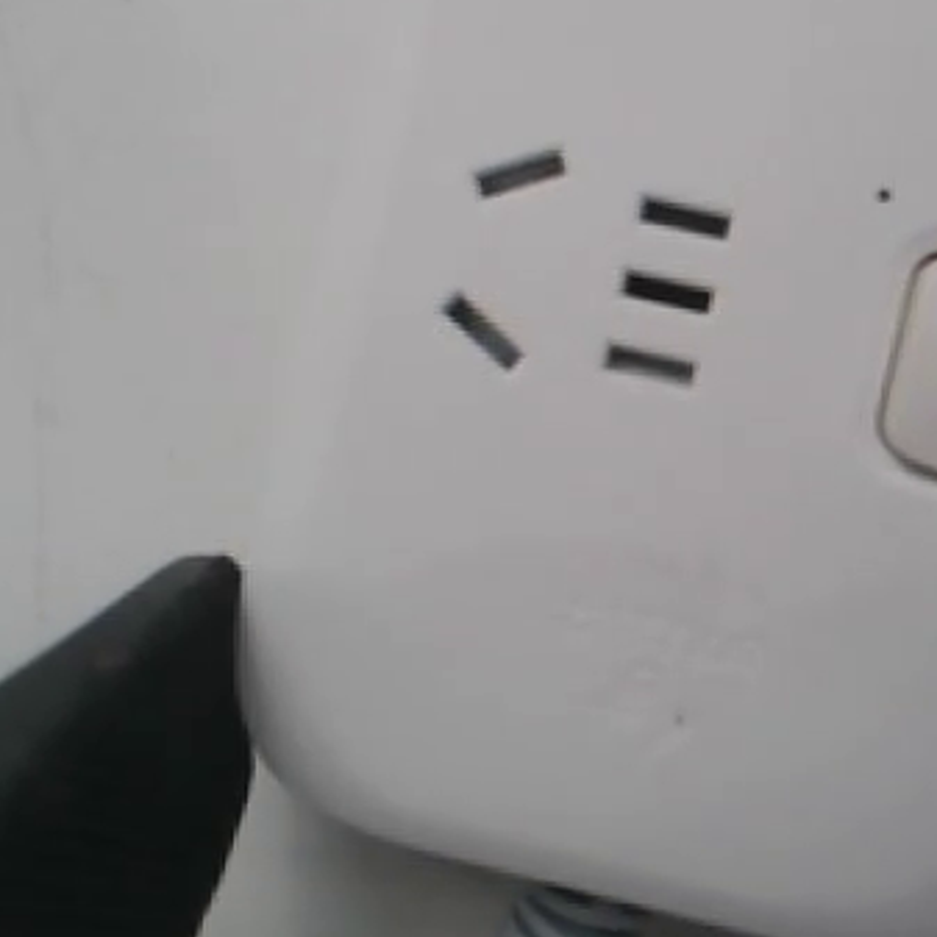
1. Find the gripper displacement, left-right and up-down in the camera view, that aligns it with the power strip. (in centimeters) Digits only. Use signs: + is left and up.
(-0.4, +2.9)
